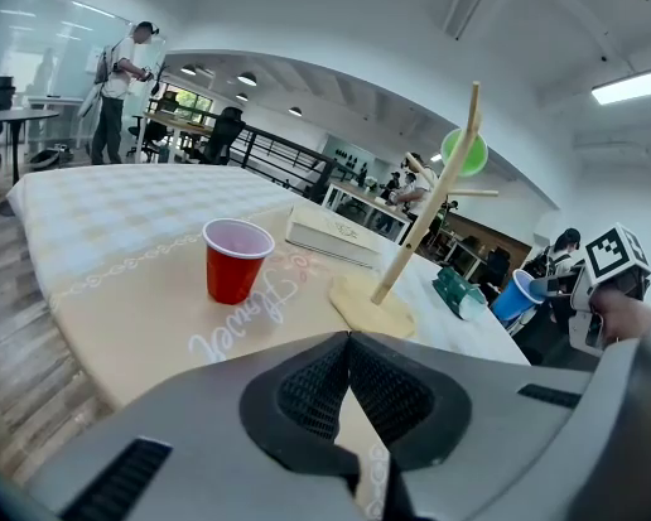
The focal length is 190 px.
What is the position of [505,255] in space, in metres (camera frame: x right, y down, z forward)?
(3.025, -0.014, 2.442)

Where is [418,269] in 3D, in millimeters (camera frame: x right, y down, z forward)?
(311, 34, 600)

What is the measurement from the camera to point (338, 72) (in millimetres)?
1984

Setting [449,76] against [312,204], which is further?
[449,76]

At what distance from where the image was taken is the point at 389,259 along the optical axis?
57.2 cm

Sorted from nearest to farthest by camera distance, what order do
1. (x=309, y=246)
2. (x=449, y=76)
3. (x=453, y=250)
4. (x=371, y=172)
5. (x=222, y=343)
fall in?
(x=222, y=343), (x=309, y=246), (x=449, y=76), (x=453, y=250), (x=371, y=172)

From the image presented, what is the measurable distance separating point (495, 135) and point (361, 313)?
3.355 meters

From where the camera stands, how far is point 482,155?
0.200 m

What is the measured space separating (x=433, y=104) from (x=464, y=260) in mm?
3303

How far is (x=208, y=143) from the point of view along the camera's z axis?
78.78 inches

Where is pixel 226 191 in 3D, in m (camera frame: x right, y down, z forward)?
(-0.282, -0.189, 0.492)

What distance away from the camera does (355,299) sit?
0.987ft

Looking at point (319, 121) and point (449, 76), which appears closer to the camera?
point (449, 76)

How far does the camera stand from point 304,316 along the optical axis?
0.798 feet

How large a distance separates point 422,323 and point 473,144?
1.038 ft

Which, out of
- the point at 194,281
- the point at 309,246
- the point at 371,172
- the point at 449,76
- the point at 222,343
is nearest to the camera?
the point at 222,343

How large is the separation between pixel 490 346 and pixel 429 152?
16.929ft

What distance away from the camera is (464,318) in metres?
0.395

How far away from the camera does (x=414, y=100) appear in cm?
190.7

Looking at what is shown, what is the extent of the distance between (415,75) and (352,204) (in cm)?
312.7

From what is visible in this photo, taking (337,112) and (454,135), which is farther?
(337,112)

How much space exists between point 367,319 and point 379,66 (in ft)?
10.552

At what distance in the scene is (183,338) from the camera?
0.495 feet
